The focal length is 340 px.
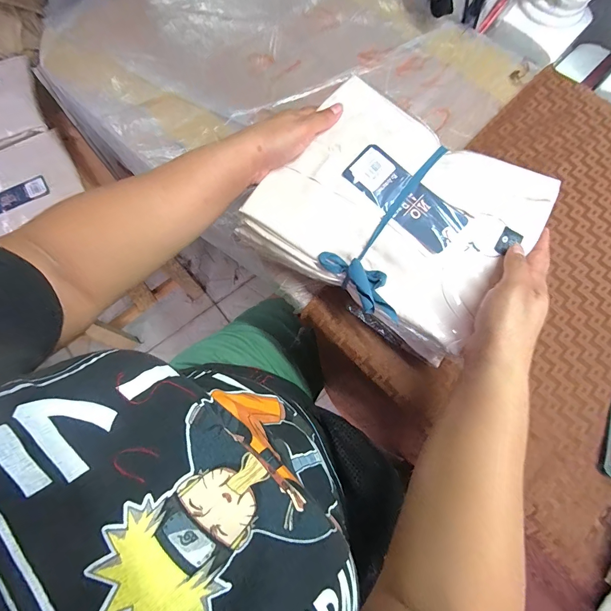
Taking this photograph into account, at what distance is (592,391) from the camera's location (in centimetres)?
36.6

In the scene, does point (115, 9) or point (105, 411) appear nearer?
point (105, 411)

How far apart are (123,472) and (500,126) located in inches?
22.06

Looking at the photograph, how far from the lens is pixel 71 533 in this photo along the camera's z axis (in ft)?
0.475

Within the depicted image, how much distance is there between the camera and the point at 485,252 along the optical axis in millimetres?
311

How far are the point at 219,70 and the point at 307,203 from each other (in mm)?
311

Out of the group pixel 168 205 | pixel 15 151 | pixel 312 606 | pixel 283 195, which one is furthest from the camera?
pixel 15 151

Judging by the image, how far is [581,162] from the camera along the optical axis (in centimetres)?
43.8

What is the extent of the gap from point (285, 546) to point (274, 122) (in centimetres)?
32.0

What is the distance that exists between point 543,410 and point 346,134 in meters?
0.352

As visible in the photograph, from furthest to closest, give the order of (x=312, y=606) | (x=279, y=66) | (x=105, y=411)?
(x=279, y=66), (x=105, y=411), (x=312, y=606)

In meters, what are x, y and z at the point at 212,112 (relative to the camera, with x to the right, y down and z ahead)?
(-0.130, -0.269, 0.470)

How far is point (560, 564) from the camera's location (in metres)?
0.323

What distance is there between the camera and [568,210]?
0.422m

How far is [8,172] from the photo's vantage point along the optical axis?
2.144 feet

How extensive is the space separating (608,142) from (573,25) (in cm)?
22.9

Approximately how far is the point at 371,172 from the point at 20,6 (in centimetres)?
92.9

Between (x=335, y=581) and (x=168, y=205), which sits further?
(x=168, y=205)

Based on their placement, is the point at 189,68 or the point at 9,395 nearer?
the point at 9,395

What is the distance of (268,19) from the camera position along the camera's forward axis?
1.697 ft

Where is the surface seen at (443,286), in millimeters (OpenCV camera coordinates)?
(126, -18, 309)

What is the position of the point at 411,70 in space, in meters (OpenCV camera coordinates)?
(0.151, -0.336, 0.482)

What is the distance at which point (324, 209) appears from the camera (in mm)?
323
